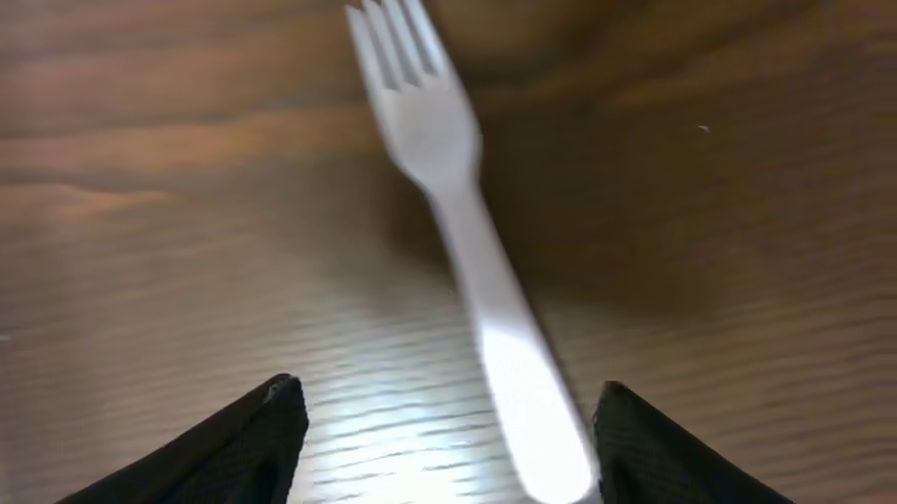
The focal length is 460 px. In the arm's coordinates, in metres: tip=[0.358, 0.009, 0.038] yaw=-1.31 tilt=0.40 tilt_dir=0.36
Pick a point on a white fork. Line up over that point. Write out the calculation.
White fork: at (415, 91)
Going straight down, the gripper lands at: (450, 355)
Offset right in the image ≈ -0.011 m
Offset up in the image ≈ 0.082 m
Image right, in the arm's axes = (cos(yaw), sin(yaw)) = (cos(-1.31), sin(-1.31)) = (0.258, -0.966)
Image up, in the arm's axes = (-sin(yaw), cos(yaw)) = (0.966, 0.258)
Move = offset right * image right + offset up * image up = -0.011 * (0.258, -0.966) + 0.082 * (0.966, 0.258) = (0.076, 0.032) m
New position = tip + move = (0.358, 0.009) + (0.076, 0.032) = (0.434, 0.041) m
Distance to move = sqrt(0.076^2 + 0.032^2) = 0.082 m
Lined up before moving (within 0.02 m)? 0.082 >= 0.02, so no
